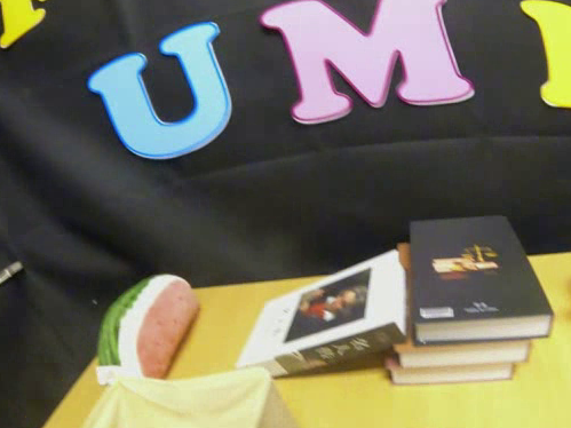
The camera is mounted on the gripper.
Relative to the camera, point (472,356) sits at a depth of 0.379m.
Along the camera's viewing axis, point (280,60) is 0.694m out.
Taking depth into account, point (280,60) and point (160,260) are 0.612m apart.
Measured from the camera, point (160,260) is 0.918m away.
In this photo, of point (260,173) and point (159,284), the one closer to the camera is point (159,284).
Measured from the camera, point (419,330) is 0.392m away.
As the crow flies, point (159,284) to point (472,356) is 0.552m.
